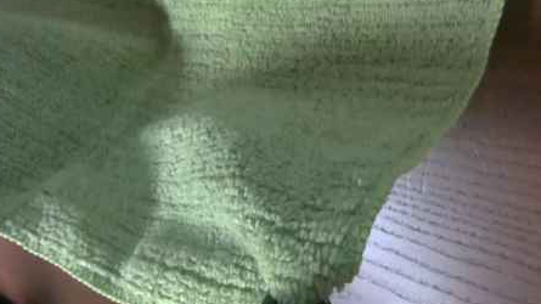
What depth does the camera see the point at 40,6 at? Measure in cm. No need to be exact.
18
Depth of the point at 485,165 from the viewer? Measure in cm. No need to be exact.
14
checking depth order, the point at 145,44 or the point at 379,69 nearer the camera?
point at 379,69
Give me the depth of the point at 524,15. Measure in cm. No need to be exact.
12
What distance separates the point at 361,86 from the camera? Measure in cm. No need to be exact.
13
